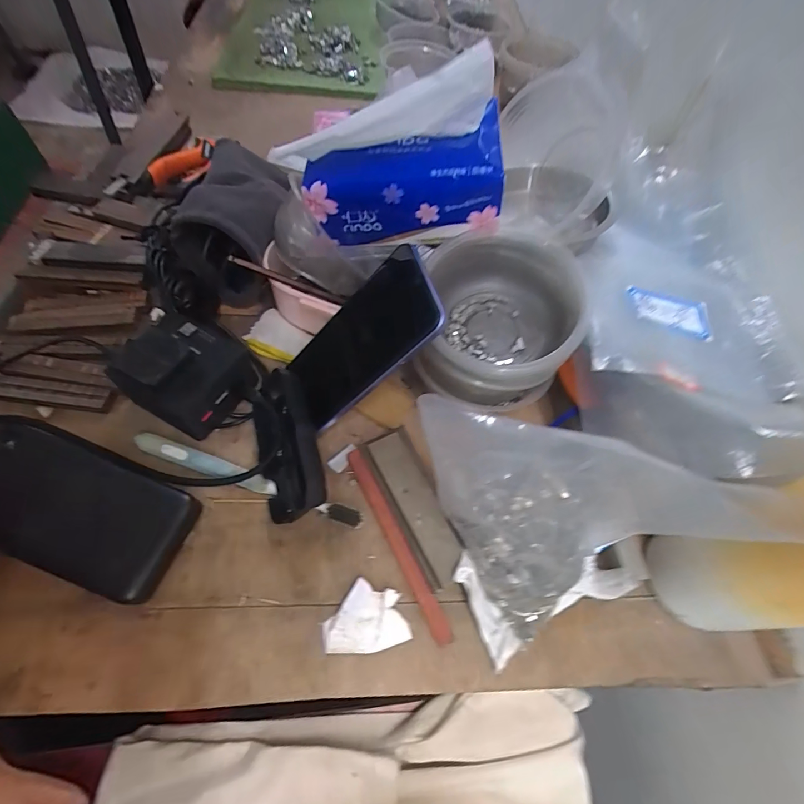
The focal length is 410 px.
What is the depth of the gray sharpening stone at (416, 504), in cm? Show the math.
Endpoints: (377, 437), (461, 599)
True size ≈ 13.3 cm
Size in pixels = √((461 - 377)² + (599 - 437)²) = 182 px
Distance = focal length × true size / size in pixels = 410 × 13.3 / 182 = 30.0 cm
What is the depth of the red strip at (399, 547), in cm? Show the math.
Endpoints: (352, 449), (448, 644)
True size ≈ 15.3 cm
Size in pixels = √((448 - 352)² + (644 - 449)²) = 217 px
Distance = focal length × true size / size in pixels = 410 × 15.3 / 217 = 28.9 cm
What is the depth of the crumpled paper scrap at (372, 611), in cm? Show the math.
Endpoints: (322, 634), (412, 635)
True size ≈ 6.0 cm
Size in pixels = √((412 - 322)² + (635 - 634)²) = 90 px
Distance = focal length × true size / size in pixels = 410 × 6.0 / 90 = 27.3 cm
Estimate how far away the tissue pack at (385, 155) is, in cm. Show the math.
Endpoints: (268, 161), (490, 46)
True size ≈ 17.3 cm
Size in pixels = √((490 - 268)² + (161 - 46)²) = 250 px
Distance = focal length × true size / size in pixels = 410 × 17.3 / 250 = 28.4 cm
